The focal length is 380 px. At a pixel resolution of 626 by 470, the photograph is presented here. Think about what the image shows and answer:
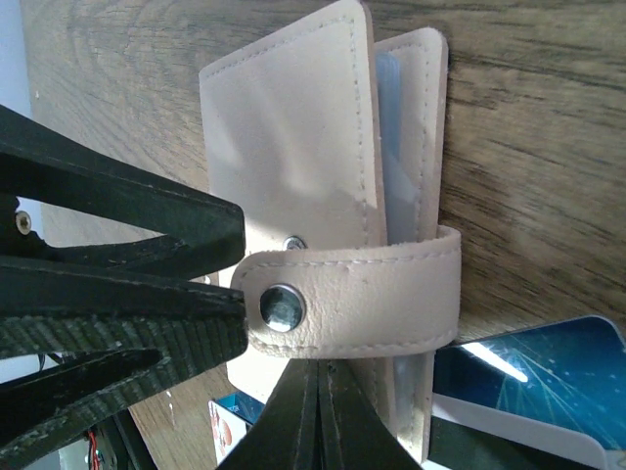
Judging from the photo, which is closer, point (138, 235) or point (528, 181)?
point (528, 181)

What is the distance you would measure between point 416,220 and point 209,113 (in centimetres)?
6.9

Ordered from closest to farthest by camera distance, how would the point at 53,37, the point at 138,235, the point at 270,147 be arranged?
the point at 270,147, the point at 138,235, the point at 53,37

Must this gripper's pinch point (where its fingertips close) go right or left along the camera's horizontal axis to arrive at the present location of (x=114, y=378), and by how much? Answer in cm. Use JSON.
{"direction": "left", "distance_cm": 3.8}

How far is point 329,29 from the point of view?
0.076 meters

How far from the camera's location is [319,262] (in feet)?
0.241

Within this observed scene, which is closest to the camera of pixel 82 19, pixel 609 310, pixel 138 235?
pixel 609 310

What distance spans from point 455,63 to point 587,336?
0.191 ft

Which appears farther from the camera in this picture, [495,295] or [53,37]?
[53,37]

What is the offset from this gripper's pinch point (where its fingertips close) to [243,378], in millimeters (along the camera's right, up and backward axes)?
(-25, -15, -36)

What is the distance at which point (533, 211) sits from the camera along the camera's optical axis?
72mm

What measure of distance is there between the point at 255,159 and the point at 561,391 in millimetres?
84

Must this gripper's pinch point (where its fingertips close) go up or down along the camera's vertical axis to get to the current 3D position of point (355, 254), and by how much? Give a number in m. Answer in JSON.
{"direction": "up", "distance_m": 0.031}

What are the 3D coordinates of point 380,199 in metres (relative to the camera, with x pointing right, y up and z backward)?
(0.014, 0.007, -0.076)

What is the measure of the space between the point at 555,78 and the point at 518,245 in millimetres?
31

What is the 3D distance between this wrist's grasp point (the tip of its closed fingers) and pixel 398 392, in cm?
2.0

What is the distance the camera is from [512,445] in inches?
3.14

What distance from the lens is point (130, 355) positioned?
72 mm

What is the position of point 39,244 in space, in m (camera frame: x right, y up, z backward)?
(-0.077, -0.003, -0.106)

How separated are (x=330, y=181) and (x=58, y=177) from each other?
0.179 ft

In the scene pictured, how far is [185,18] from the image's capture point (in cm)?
15.7

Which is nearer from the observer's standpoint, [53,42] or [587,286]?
[587,286]

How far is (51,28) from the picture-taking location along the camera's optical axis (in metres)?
0.332

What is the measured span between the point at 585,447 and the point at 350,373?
45mm

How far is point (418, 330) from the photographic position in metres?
0.072

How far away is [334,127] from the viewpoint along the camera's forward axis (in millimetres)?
79

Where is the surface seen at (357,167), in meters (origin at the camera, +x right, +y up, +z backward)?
(0.009, 0.014, -0.077)
